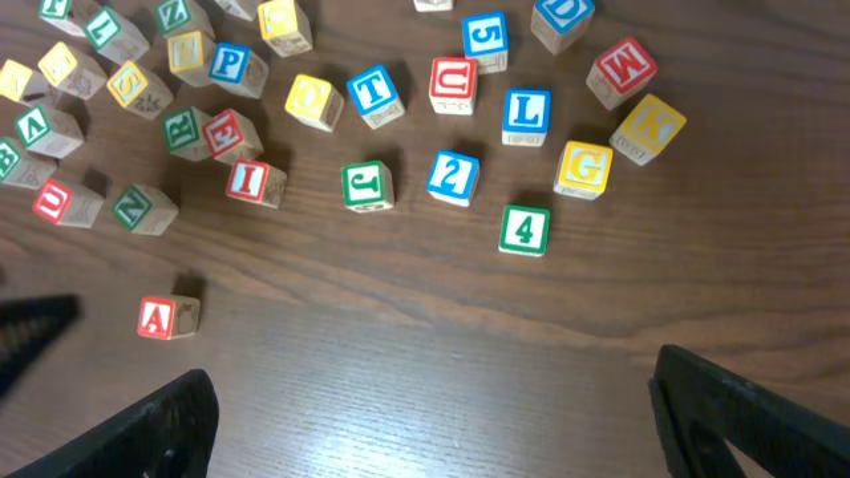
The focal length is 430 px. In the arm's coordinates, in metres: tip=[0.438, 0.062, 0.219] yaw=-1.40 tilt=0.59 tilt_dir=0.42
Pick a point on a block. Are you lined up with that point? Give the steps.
Block: at (654, 124)
Spot straight below the gripper: (471, 327)
Offset right in the picture ~ 0.120 m
Offset up in the picture ~ 0.133 m
Picture right, in the arm's axes = (cos(yaw), sin(yaw)) = (cos(-1.40), sin(-1.40)) = (0.170, -0.985)
Picture up, in the arm's axes = (-sin(yaw), cos(yaw)) = (0.985, 0.170)
Move = offset right * picture right + offset up * picture up = 0.120 * (0.170, -0.985) + 0.133 * (0.985, 0.170) = (0.151, -0.096) m
Target = tip + move = (0.438, 0.062) + (0.151, -0.096) = (0.589, -0.034) m
Length of the move = sqrt(0.151**2 + (-0.096)**2) = 0.179 m
Lined up (within 0.02 m)? 0.179 >= 0.02, so no
